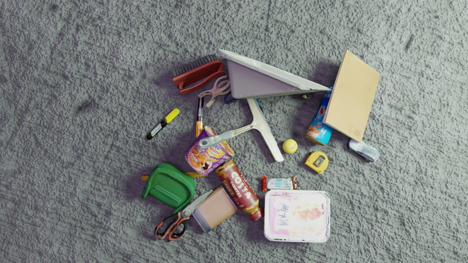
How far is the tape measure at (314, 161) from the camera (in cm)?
93.2
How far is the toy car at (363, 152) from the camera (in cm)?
92.8
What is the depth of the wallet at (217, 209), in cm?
93.2
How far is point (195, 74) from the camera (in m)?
0.906
